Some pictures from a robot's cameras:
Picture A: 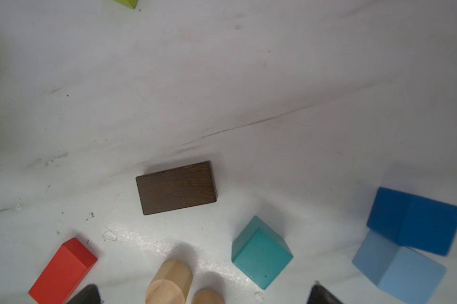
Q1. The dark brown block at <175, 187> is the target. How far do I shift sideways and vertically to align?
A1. left by 1.9 cm / up by 0.5 cm

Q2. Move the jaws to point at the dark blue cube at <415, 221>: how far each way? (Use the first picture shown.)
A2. right by 13.0 cm / up by 0.6 cm

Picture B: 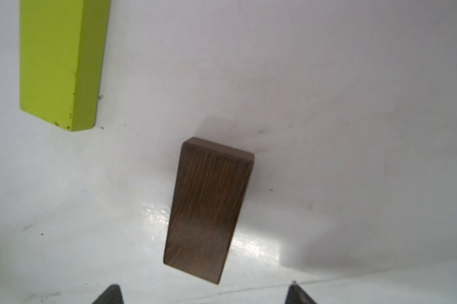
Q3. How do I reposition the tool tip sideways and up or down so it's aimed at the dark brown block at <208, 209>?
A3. right by 0.4 cm / up by 3.4 cm

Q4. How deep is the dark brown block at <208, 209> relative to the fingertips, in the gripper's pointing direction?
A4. about 1.4 cm

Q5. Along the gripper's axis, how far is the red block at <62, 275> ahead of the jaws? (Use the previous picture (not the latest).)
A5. about 6.9 cm

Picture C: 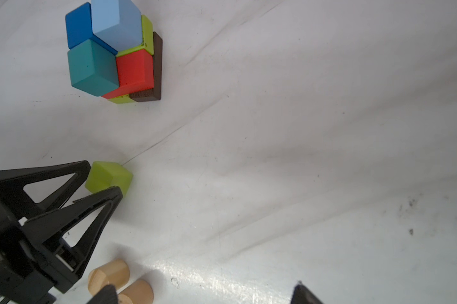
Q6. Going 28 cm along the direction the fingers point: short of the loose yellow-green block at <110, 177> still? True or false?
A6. false

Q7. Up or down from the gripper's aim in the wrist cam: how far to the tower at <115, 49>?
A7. up by 9.5 cm

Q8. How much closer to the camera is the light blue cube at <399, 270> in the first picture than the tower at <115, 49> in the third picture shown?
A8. 7.0 cm

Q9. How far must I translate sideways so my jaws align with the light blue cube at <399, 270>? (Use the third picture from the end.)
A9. right by 12.4 cm

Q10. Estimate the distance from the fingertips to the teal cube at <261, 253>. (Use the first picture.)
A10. about 6.5 cm

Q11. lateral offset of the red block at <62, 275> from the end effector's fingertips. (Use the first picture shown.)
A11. left by 12.0 cm

